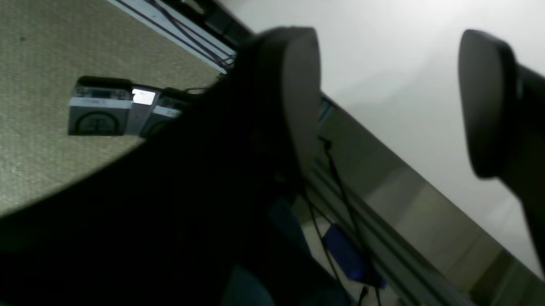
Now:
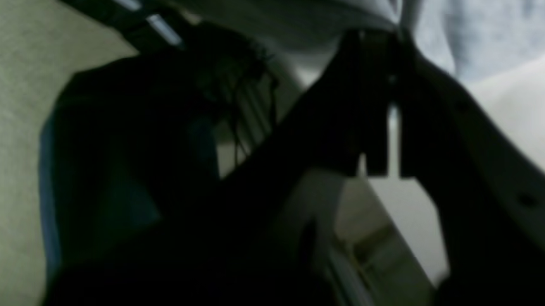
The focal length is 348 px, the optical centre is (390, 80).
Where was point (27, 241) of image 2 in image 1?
out of view
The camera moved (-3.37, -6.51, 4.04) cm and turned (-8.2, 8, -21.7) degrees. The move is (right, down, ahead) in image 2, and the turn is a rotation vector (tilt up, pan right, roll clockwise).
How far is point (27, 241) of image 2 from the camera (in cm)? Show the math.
Same point in image 1: out of view, so can't triangulate
Depth: about 88.7 cm
